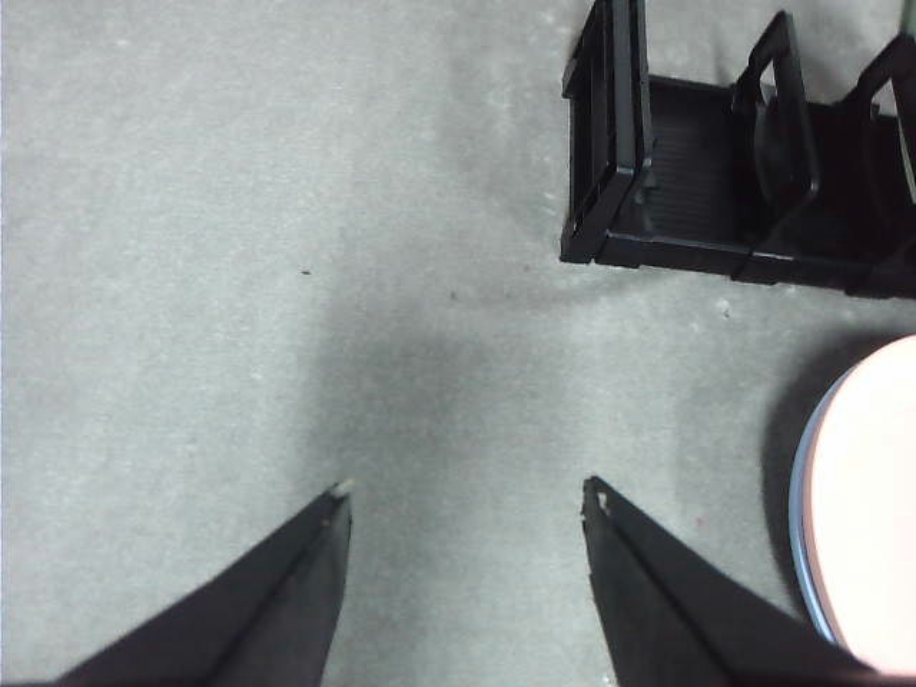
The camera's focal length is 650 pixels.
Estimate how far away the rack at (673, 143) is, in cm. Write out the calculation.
Physical size ≈ 12.3 cm
Opposite edges: (732, 278), (750, 52)
Size in the image = √((750 - 732)² + (278 - 52)²) = 227 px
Distance from the camera = focal length · physical size / size in the image = 650 · 12.3 / 227 = 35.2 cm
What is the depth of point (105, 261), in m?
0.303
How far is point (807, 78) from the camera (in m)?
0.416
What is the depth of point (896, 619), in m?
0.296
